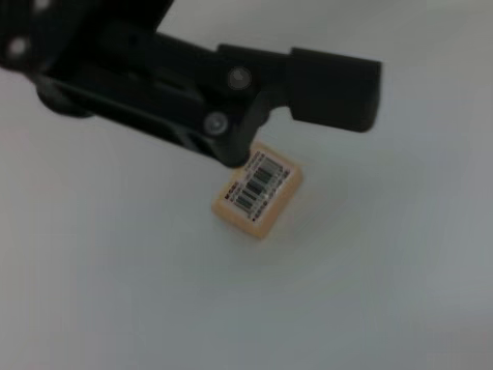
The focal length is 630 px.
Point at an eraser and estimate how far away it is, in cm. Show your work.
Position in the image: (254, 199)
Edges: (236, 225), (282, 155)
Apparent span = sqrt((282 - 236)**2 + (225 - 155)**2) = 84 px
Actual span ~ 3.2 cm
Depth = focal length * actual span / apparent span = 630 * 3.2 / 84 = 24.0 cm
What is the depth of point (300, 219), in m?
0.246
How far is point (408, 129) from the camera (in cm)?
24.8
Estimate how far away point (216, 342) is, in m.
0.239
